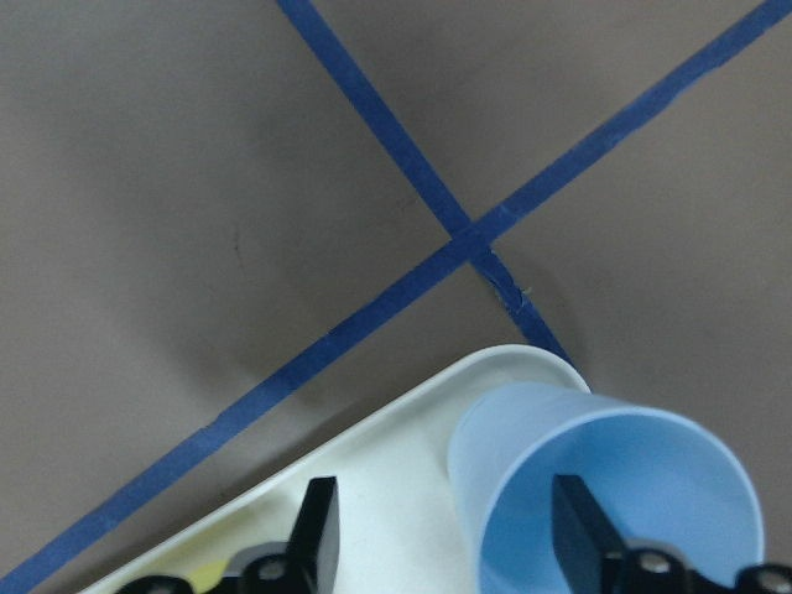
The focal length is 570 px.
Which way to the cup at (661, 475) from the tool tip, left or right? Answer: For the cup at (661, 475), it's right.
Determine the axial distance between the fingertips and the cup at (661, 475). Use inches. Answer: 0.9 in ahead.
